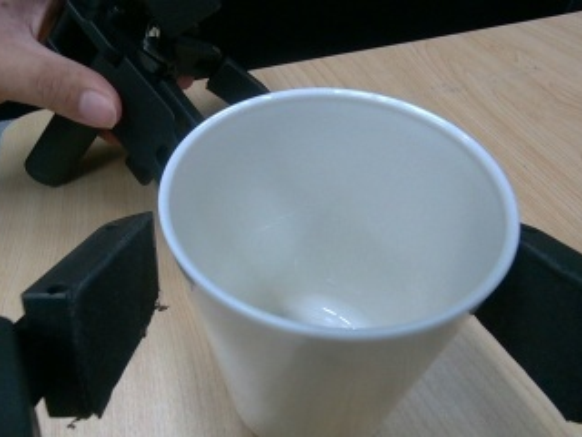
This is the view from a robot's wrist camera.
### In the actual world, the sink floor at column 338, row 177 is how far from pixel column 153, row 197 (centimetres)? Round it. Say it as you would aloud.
no sink floor in view

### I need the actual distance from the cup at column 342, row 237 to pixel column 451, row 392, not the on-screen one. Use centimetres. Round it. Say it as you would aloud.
eight centimetres

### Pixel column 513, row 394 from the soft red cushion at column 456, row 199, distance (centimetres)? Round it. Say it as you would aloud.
no soft red cushion visible

